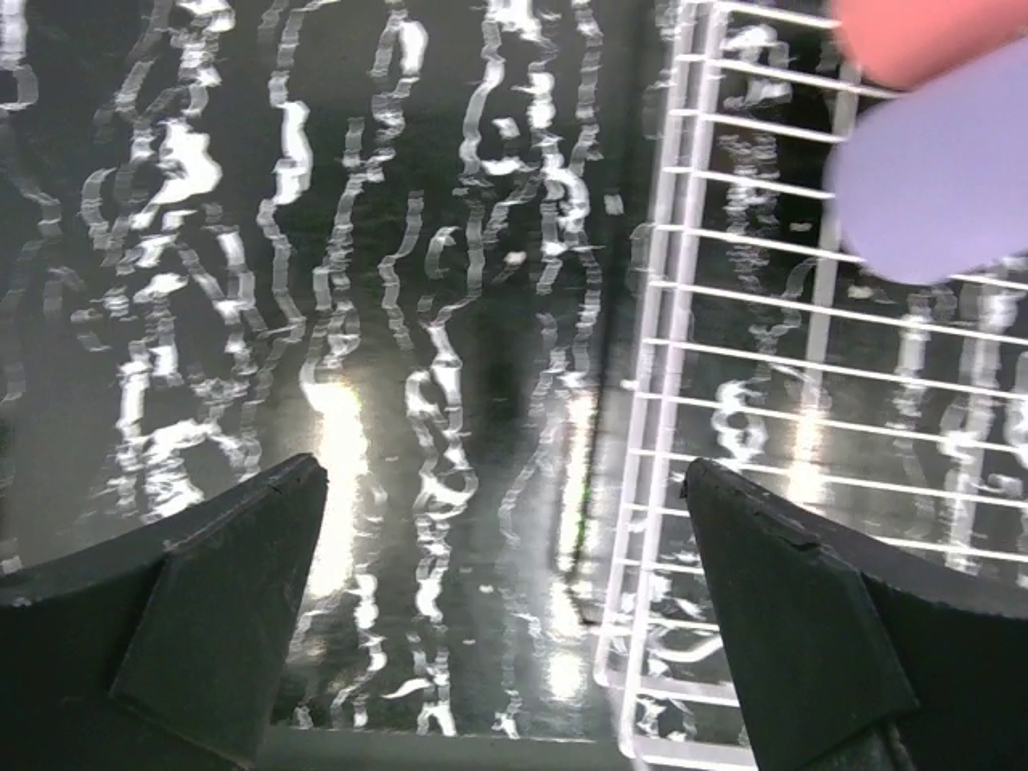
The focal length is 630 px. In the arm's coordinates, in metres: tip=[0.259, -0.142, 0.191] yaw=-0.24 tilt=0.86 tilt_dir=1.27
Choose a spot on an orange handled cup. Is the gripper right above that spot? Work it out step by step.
Orange handled cup: pixel (905, 40)
Spot straight below the gripper: (485, 424)
Offset right in the picture ≈ 0.174 m
Offset up in the picture ≈ 0.171 m
Picture right, in the arm's axes = (cos(yaw), sin(yaw)) = (cos(-0.24), sin(-0.24)) = (0.971, -0.238)
Picture up, in the arm's axes = (-sin(yaw), cos(yaw)) = (0.238, 0.971)
Move = offset right × picture right + offset up × picture up = 0.174 × (0.971, -0.238) + 0.171 × (0.238, 0.971) = (0.210, 0.125) m
Goal = tip + move = (0.259, -0.142) + (0.210, 0.125) = (0.469, -0.017) m
Length of the move = √(0.210² + 0.125²) = 0.244 m
Lined up (within 0.02 m)? 0.244 ≥ 0.02, so no
